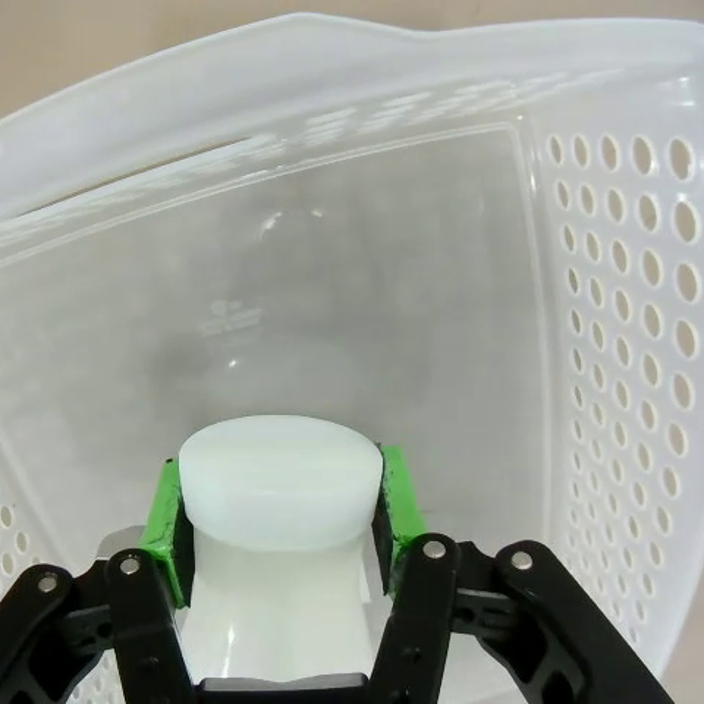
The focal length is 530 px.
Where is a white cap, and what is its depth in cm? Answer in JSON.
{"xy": [270, 483], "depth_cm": 13.3}
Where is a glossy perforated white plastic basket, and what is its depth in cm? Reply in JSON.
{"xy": [456, 245], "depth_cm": 14.2}
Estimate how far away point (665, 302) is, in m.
0.092
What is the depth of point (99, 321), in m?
0.153
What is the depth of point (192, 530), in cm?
13.7
